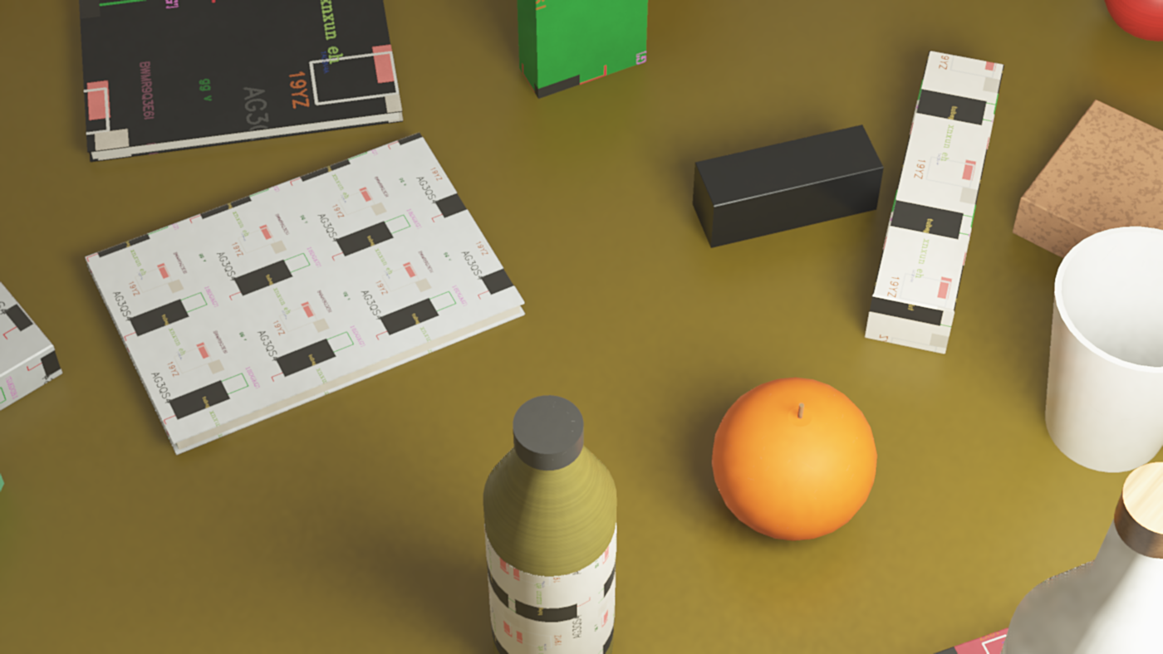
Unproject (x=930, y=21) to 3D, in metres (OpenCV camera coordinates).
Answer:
(0.212, -0.186, 1.336)

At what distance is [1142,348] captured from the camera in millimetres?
1153

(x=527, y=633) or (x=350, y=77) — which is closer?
(x=527, y=633)

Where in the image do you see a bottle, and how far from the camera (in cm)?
(551,537), 95.6 cm

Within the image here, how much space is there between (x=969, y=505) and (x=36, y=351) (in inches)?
19.41

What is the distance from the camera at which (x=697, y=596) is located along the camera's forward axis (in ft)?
3.609

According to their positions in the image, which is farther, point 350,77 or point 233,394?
point 350,77

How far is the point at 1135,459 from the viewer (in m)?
1.133

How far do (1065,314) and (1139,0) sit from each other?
301 mm

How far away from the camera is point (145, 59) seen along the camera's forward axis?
51.38 inches

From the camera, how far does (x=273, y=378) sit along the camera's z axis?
116.6cm

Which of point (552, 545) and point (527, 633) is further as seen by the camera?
point (527, 633)

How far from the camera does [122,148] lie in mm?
1265

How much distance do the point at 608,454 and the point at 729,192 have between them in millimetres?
165

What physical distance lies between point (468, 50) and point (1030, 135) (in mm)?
336

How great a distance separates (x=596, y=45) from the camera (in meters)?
1.284

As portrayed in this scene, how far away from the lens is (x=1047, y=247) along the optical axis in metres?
1.228

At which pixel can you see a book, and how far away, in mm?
[301,290], 1200 mm

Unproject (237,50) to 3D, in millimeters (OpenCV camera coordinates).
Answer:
(-204, -165, 1309)
